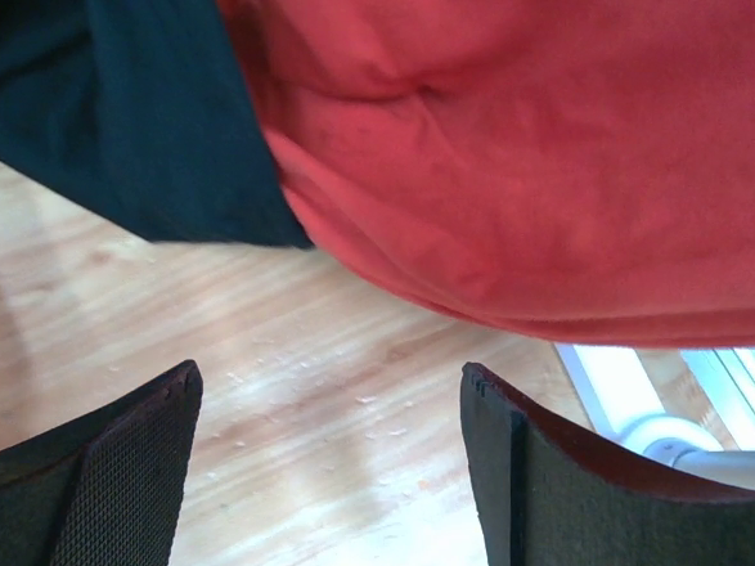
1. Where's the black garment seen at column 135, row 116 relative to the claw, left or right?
left
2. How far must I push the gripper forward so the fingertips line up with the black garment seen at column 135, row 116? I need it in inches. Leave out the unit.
5.4
